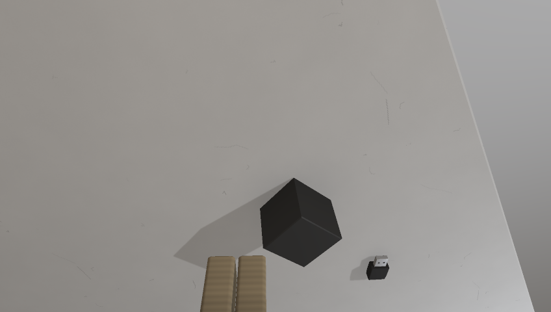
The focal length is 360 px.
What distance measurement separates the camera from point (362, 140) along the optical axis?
0.280 m

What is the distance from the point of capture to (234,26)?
218 millimetres

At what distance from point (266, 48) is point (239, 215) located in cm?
15.1

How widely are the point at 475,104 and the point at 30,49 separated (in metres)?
1.348

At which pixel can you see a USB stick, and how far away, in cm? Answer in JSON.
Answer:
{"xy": [377, 268], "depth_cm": 37.0}

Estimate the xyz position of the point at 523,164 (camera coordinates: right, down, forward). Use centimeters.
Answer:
(99.5, 3.5, 146.5)

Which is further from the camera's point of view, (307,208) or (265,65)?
(307,208)

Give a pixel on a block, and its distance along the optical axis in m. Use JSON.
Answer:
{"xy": [299, 223], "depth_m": 0.266}

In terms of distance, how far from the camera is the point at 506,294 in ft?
1.459

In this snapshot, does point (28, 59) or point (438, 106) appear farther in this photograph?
point (438, 106)

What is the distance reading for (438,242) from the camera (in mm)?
367

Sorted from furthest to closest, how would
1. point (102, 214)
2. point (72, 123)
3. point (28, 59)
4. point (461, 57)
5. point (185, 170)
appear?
point (461, 57)
point (102, 214)
point (185, 170)
point (72, 123)
point (28, 59)

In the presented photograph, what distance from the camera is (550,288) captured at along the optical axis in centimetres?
209.1

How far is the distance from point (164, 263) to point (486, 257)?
1.102 ft

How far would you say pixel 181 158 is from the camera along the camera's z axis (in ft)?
0.902

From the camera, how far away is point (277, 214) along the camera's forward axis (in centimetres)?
28.8

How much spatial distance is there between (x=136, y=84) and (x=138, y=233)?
0.146 meters

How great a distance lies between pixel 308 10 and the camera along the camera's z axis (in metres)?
0.216

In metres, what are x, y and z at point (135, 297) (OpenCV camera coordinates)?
(-0.145, 0.147, 0.378)
